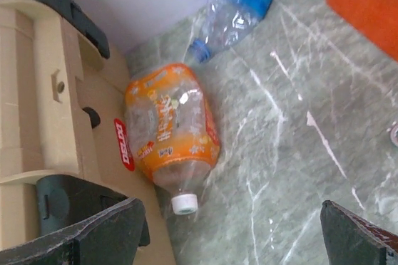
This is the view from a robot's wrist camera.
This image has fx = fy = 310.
Laterally, the orange-labelled bottle located at (170, 138) lies away from the gripper tips by 3.2 in left.
In the photo, the tan toolbox located at (6, 124) is found to the left of the gripper.
The fingertips would draw even with the orange-labelled bottle located at (170, 138) after a forward move of 7.0 in.
